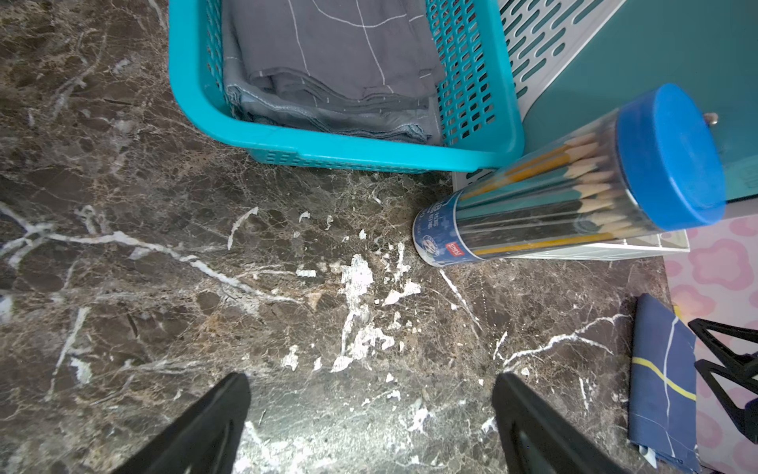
Q1. How far should I advance the hand so its fingertips are level with the blue lid?
A1. approx. 2.3 inches

Q2. How far should I advance the hand so its fingertips are level with the teal basket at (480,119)?
A2. approx. 8.3 inches

Q3. How far apart sideways are the gripper tips and the blue lid, and in what direction?
A3. 5.1 inches to the right

Q4. If I want the fingers aimed exactly at the teal basket, how do I shift them without going forward?
A4. 4.1 inches to the right, 2.6 inches up

